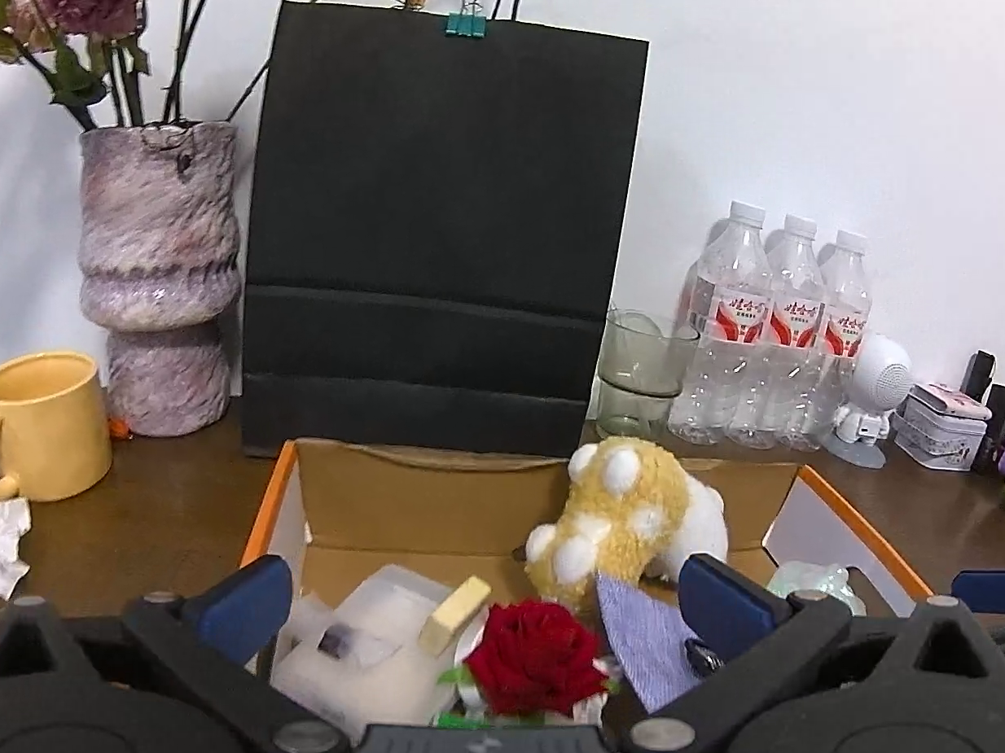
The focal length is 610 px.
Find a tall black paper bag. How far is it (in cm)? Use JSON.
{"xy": [437, 208], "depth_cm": 39.0}
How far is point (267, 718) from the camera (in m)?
0.06
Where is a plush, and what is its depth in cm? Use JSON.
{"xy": [636, 513], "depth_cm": 29.6}
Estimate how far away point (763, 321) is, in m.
0.51
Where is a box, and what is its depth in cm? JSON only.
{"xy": [342, 510], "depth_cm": 34.4}
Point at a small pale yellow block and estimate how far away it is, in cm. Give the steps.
Pixel: (469, 597)
Edge pixels: (423, 650), (482, 580)
Span in pixels = sqrt((482 - 423)^2 + (650 - 580)^2) = 92 px
True span ≈ 3.8 cm
Depth = focal length * true span / span in pixels = 610 * 3.8 / 92 = 25.2 cm
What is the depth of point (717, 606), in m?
0.12
